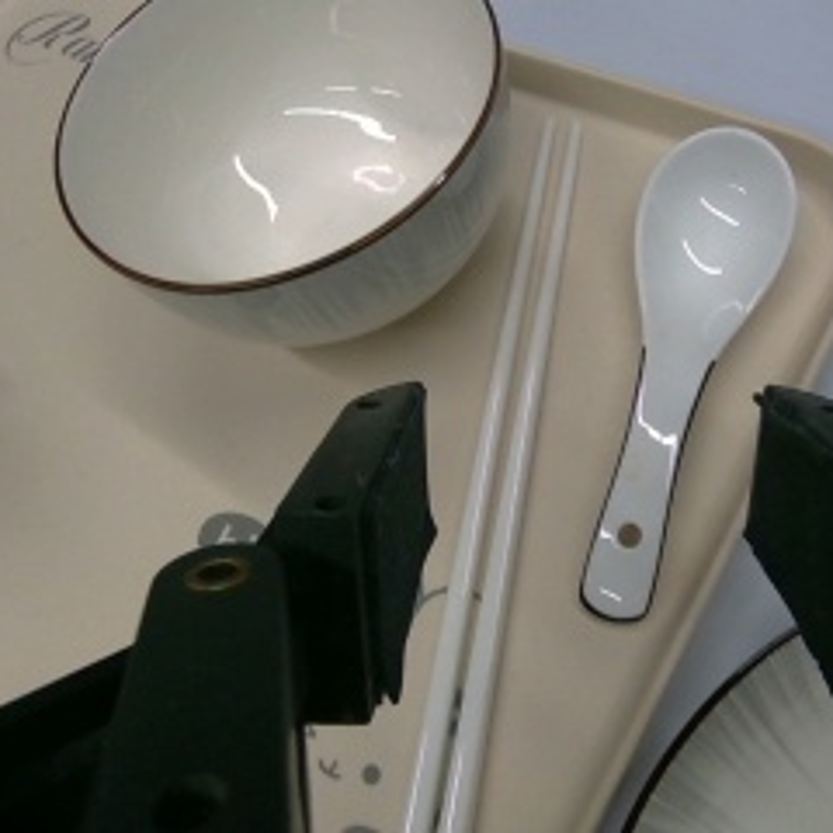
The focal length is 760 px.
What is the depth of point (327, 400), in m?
0.22
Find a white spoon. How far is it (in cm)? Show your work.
Position in the image: (720, 203)
Endpoints: (587, 606), (745, 132)
Size in pixels = √((745 - 587)² + (606 - 132)²) = 500 px
Actual size ≈ 13.5 cm
Distance = focal length · actual size / size in pixels = 760 · 13.5 / 500 = 20.5 cm
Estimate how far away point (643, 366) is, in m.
0.20
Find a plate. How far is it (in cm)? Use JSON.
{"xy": [775, 765], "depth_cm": 15.6}
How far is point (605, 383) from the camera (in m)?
0.21
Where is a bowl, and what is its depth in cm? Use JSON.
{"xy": [286, 130], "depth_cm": 22.6}
